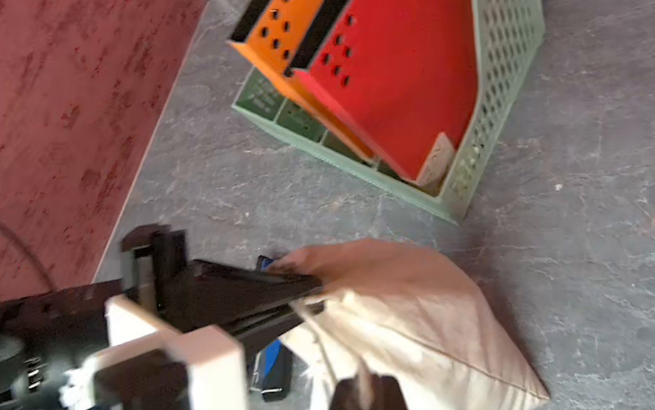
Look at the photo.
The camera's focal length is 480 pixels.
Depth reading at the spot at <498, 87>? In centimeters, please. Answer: 51.0 cm
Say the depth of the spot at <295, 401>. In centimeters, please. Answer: 59.9 cm
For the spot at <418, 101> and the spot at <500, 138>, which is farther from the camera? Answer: The spot at <500, 138>
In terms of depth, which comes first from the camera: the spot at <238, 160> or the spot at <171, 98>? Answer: The spot at <238, 160>
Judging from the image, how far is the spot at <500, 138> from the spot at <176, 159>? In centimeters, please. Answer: 51.8 cm
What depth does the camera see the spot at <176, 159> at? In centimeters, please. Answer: 80.6 cm
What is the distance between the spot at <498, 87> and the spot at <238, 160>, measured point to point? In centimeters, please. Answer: 40.2 cm
